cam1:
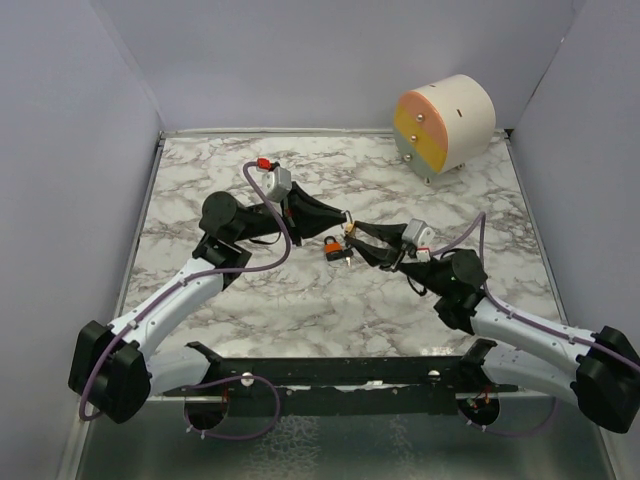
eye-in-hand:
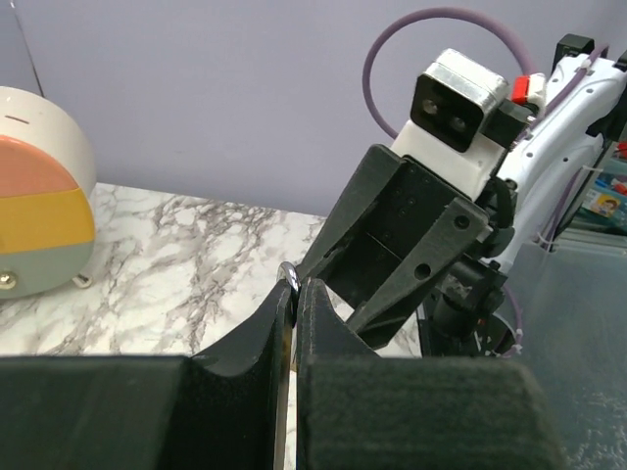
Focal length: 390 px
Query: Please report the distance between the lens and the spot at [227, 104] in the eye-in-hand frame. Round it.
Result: About 72 cm.
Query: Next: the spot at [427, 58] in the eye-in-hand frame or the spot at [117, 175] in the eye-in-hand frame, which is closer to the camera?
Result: Going with the spot at [427, 58] in the eye-in-hand frame.
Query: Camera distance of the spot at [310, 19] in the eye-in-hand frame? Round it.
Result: I'd estimate 63 cm.
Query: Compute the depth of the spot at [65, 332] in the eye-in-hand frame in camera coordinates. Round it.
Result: I'd say 51 cm.
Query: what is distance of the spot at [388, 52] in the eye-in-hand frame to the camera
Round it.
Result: The camera is 65 cm from the spot at [388, 52] in the eye-in-hand frame.
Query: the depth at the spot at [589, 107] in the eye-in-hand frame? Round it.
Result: Roughly 37 cm from the viewpoint.
